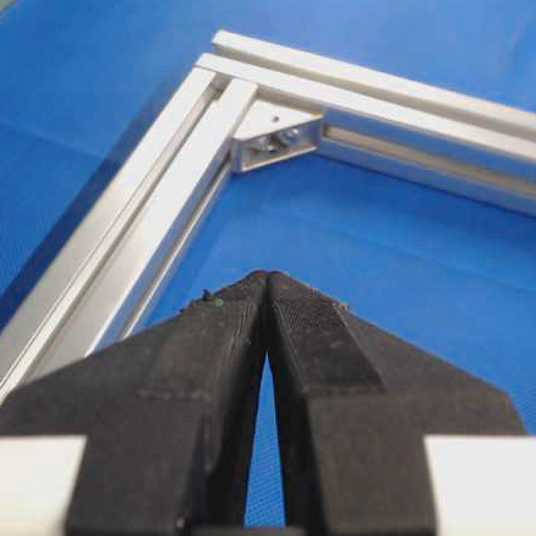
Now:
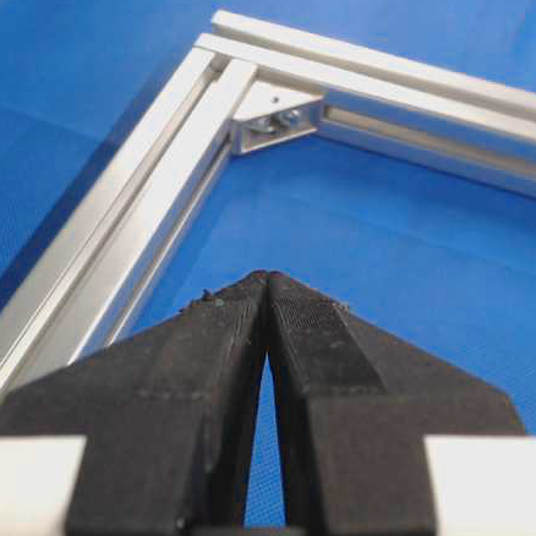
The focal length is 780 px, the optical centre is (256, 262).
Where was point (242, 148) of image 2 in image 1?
[243, 167]
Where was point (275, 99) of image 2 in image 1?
[275, 119]
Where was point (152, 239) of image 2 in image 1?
[152, 258]
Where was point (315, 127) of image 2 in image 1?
[314, 146]
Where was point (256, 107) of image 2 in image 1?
[256, 126]
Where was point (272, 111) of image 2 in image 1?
[272, 131]
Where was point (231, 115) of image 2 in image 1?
[232, 134]
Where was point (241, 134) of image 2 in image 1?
[242, 152]
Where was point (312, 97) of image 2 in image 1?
[312, 116]
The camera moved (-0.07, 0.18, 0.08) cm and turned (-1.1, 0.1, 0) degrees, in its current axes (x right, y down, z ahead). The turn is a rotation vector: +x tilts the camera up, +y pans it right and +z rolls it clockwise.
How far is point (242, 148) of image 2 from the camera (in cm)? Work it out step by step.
Same point in image 1: (243, 167)
Lens distortion: small
With the camera's turn undone = (243, 167) rotated by (1.1, -0.1, 0) degrees = (242, 152)
Parallax in y = 152 - 148 = 4 px, too small to triangulate
Depth by eye ≈ 31.9 cm
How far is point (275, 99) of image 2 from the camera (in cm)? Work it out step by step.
Same point in image 1: (275, 119)
Lens distortion: small
With the camera's turn undone = (275, 119) rotated by (1.1, -0.1, 0) degrees = (274, 103)
Parallax in y = 103 - 99 = 4 px, too small to triangulate
Depth by eye ≈ 31.9 cm
